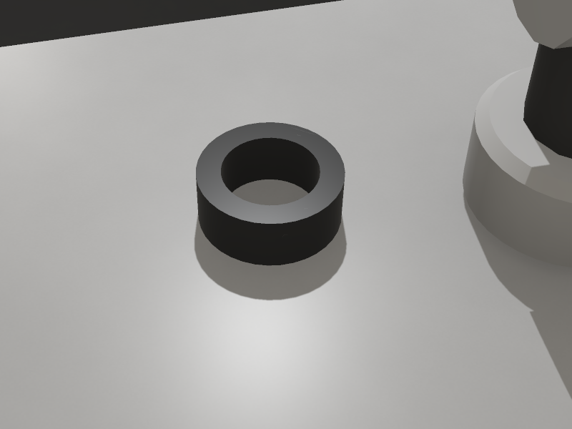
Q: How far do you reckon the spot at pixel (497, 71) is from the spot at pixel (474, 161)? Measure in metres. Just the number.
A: 0.083
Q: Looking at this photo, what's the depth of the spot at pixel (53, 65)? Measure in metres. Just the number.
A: 0.389
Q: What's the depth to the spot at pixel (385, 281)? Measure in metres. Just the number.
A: 0.314
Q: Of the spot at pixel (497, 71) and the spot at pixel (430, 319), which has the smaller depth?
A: spot at pixel (430, 319)
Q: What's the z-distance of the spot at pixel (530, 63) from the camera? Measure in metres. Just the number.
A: 0.396
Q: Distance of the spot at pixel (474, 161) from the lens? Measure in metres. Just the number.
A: 0.323
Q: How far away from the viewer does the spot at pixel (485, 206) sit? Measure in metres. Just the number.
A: 0.322
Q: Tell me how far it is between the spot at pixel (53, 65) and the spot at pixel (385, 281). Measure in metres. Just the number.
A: 0.164
